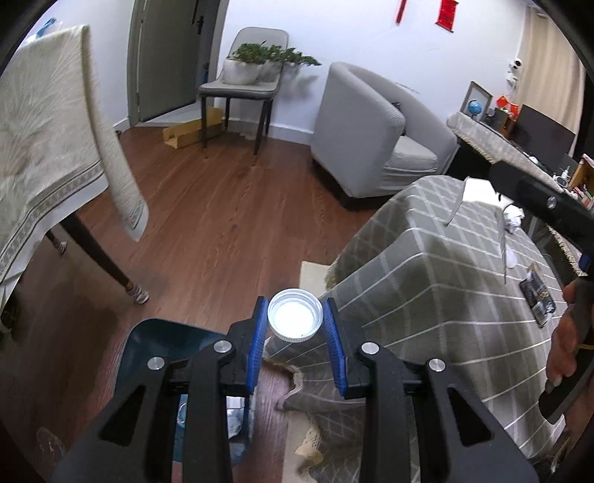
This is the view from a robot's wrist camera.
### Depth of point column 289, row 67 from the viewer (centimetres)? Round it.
117cm

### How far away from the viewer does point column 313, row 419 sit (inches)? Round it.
18in

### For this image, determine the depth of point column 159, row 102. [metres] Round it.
1.60m

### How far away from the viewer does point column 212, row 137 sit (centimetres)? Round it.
142cm

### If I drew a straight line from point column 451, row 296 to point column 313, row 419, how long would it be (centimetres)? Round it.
51cm

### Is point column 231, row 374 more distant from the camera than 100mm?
No

